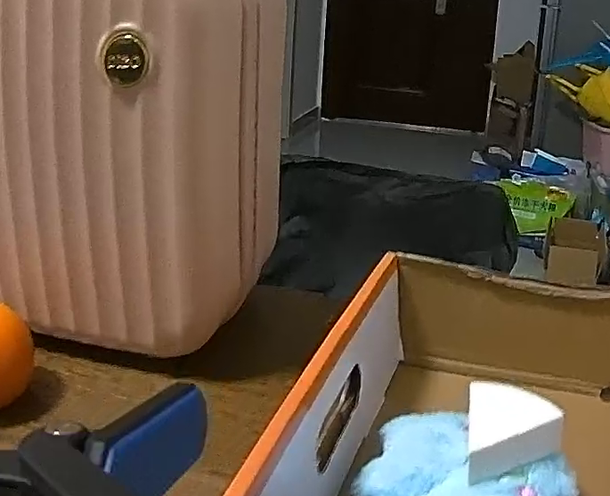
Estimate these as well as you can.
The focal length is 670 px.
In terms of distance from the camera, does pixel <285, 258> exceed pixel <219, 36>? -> Yes.
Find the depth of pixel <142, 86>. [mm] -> 311 mm.
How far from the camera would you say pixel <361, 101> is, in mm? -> 4660 mm.
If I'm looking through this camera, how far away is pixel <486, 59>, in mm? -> 4326 mm.
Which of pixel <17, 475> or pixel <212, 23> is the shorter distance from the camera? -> Pixel <17, 475>.
